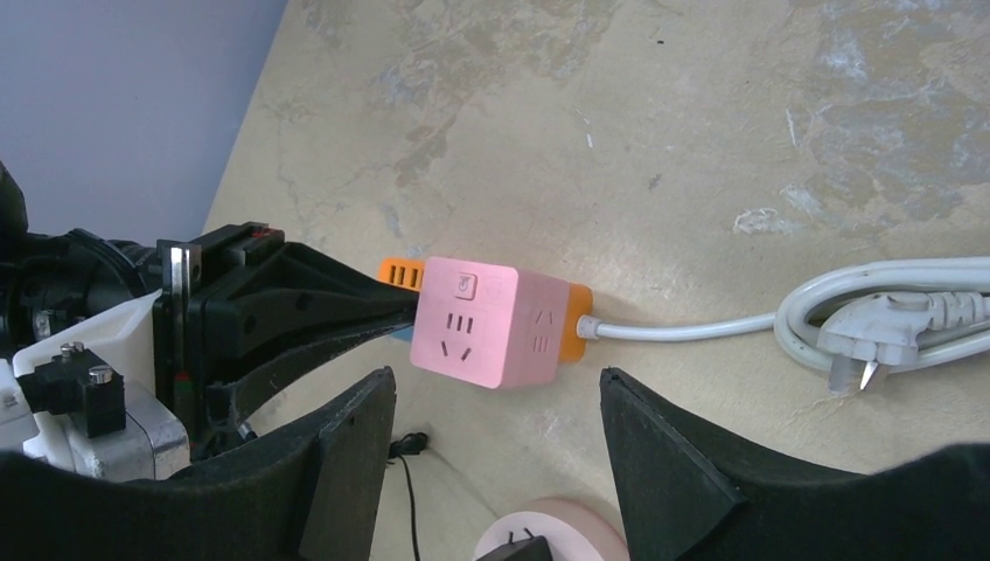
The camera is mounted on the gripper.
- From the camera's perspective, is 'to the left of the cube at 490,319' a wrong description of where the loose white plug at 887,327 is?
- Yes
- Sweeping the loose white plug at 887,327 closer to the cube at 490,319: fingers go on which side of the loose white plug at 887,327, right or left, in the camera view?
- Right
